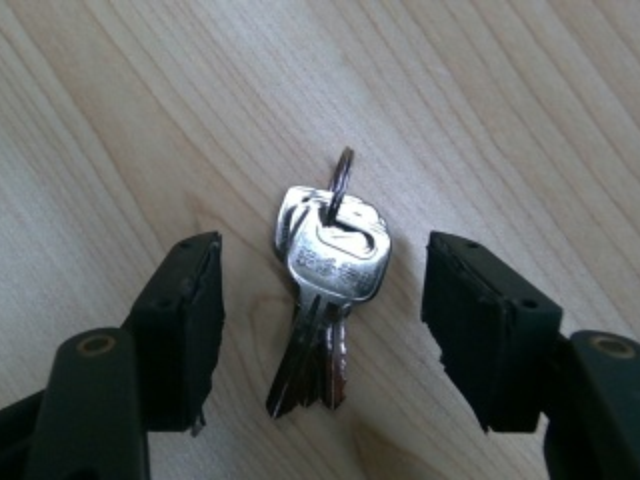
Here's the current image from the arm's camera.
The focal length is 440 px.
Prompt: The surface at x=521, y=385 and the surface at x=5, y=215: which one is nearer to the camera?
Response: the surface at x=521, y=385

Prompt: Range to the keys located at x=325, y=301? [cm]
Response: about 10.7 cm

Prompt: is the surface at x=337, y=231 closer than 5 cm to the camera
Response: no

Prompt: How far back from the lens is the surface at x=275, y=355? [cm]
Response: about 11.5 cm

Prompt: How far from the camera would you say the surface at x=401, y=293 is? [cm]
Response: about 11.8 cm

